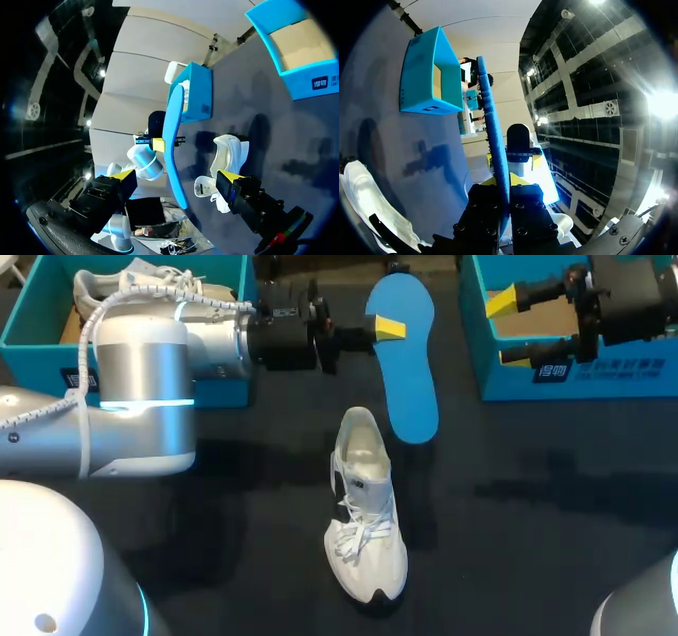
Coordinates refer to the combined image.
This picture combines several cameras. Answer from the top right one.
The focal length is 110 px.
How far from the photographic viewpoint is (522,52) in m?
4.838

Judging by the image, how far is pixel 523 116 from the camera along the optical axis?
2.422m

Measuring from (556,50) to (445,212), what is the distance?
17.941 ft

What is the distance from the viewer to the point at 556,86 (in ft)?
14.638

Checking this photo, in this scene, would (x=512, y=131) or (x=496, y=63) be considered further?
(x=496, y=63)

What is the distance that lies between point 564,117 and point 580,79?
1.844 metres

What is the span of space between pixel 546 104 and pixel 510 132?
5.670 meters

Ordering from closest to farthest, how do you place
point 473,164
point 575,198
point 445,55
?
point 445,55, point 473,164, point 575,198

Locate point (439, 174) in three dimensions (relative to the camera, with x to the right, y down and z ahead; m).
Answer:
(-0.316, 0.204, 0.426)

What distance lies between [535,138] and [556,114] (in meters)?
3.218

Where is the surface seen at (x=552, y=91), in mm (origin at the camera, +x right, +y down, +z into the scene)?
(2137, -1811, 4846)

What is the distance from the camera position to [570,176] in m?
4.616

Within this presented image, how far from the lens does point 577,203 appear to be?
4076 millimetres

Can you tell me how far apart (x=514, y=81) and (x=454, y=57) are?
2.327 m

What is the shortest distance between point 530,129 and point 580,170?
3728 mm

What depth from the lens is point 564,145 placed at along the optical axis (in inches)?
195.96

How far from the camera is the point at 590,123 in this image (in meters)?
3.350

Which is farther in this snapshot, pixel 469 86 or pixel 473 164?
pixel 473 164

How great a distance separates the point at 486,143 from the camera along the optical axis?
85.85 inches

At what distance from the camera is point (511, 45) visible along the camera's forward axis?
1.916 m

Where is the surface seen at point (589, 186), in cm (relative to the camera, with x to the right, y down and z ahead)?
(357.7, 246.7, 346.2)

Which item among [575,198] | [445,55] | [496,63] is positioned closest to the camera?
[445,55]

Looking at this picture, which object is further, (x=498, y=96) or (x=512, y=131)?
(x=498, y=96)
